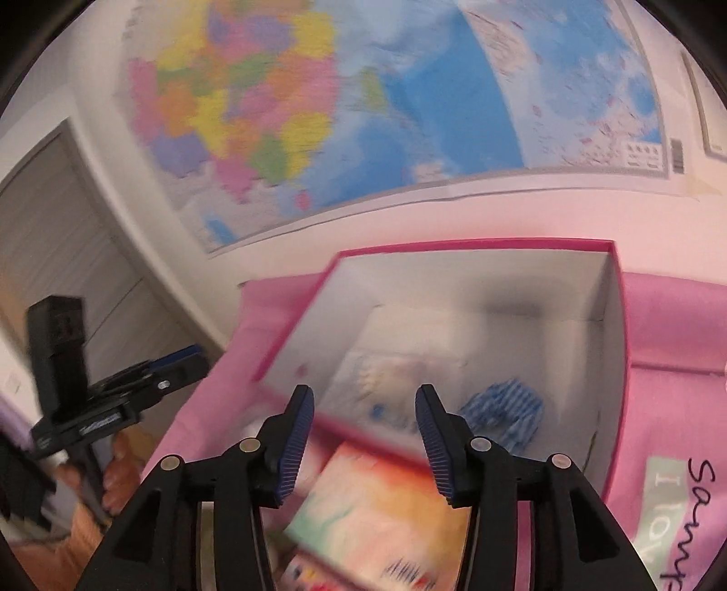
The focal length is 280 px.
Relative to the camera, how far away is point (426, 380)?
0.264m

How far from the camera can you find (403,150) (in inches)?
8.74

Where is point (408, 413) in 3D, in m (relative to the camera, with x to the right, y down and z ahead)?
(0.039, 0.088, 0.248)

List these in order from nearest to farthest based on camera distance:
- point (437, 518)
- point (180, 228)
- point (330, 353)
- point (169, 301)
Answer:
1. point (437, 518)
2. point (330, 353)
3. point (180, 228)
4. point (169, 301)

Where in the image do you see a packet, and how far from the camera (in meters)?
(386, 505), 0.147 meters

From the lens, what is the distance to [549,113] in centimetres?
13.0

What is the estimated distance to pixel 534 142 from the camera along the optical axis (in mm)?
155

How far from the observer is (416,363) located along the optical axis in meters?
0.283

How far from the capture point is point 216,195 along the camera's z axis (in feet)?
1.426

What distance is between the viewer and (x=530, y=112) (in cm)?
13.7

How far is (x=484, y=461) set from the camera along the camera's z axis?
0.066 m

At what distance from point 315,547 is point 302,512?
2.9 centimetres

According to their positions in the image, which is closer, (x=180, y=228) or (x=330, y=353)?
(x=330, y=353)

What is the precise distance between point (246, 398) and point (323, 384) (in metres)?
0.156

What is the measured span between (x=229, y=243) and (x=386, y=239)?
404 mm

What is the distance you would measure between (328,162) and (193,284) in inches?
39.51

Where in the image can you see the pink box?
[614, 318]

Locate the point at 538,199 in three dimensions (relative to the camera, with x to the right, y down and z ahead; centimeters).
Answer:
(14.6, -10.1, 18.8)

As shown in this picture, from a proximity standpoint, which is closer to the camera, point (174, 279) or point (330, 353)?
point (330, 353)
